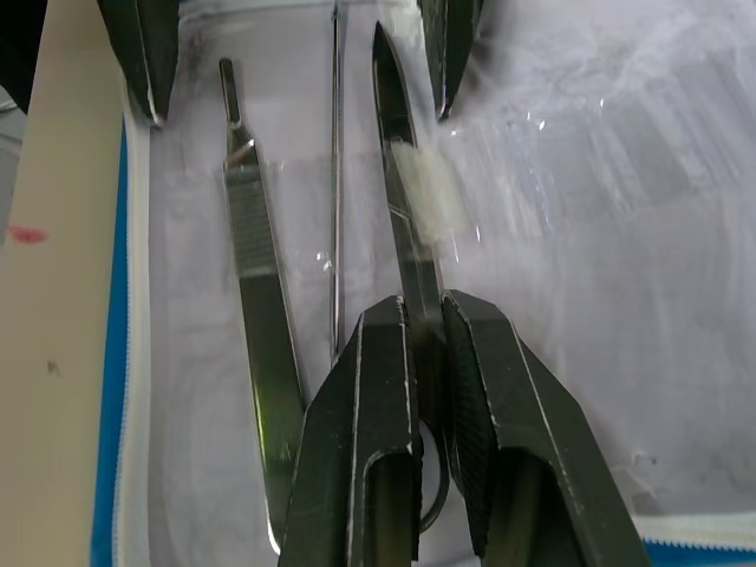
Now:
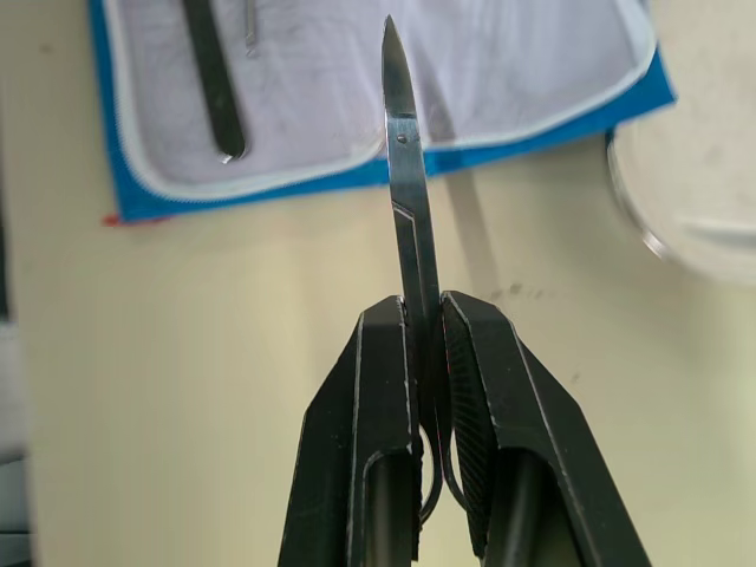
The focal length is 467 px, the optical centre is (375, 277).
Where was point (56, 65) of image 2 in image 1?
[53, 390]
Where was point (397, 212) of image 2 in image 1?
moved
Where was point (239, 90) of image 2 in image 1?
hidden
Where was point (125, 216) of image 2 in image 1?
out of view
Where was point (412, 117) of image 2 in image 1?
moved
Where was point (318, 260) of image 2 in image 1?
out of view
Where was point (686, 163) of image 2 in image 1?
out of view
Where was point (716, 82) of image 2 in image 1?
out of view
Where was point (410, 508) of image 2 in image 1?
on the gripper
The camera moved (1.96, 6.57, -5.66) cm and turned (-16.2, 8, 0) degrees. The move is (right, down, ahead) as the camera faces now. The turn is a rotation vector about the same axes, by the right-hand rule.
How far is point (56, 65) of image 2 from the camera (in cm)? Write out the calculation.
In image 1: (53, 390)
Lens distortion: small
With the camera's turn undone = (53, 390) rotated by (16.2, -8, 0) degrees = (-42, 261)
Parallax in y = 261 - 65 = 196 px
Pixels from centre = 261 - 277 = -16 px
Depth = (focal length * move down - pixels from centre * move ahead) / parallax = (467 * 6.57 - (-16) * (-5.66)) / 196 = (3068.19 - 90.56) / 196 = 2977.63 / 196 = 15.2 cm
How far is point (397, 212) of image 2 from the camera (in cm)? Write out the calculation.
In image 1: it moved, so can't triangulate
Estimated depth: about 10.4 cm
